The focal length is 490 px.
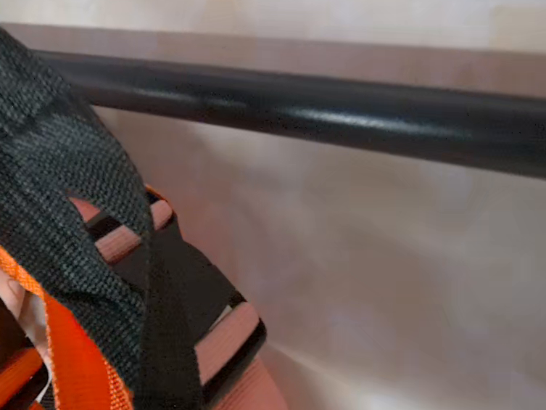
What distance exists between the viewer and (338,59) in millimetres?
198

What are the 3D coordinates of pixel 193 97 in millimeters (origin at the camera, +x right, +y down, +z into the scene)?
(-29, -36, 175)

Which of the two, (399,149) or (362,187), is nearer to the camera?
(399,149)

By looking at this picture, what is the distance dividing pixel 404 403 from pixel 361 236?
0.167ft

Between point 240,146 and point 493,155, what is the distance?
83 mm

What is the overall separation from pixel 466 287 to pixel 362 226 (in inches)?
1.34

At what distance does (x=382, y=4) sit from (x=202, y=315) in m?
0.123

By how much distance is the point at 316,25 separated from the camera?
0.203 meters

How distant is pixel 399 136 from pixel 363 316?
0.056 meters

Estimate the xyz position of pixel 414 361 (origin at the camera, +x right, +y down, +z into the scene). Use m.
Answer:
(0.041, 0.046, 0.170)

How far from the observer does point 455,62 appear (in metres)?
0.188

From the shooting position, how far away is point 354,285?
17.9cm

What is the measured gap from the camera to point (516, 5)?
188 mm

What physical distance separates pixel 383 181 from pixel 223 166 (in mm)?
57

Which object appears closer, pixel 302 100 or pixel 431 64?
pixel 302 100

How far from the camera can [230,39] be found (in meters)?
0.211

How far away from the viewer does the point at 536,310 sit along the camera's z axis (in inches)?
6.60

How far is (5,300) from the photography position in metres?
0.158

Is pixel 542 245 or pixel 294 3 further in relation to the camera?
pixel 294 3

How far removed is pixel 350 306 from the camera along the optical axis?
17.8 cm

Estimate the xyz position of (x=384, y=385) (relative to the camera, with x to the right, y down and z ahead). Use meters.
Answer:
(0.033, 0.054, 0.171)
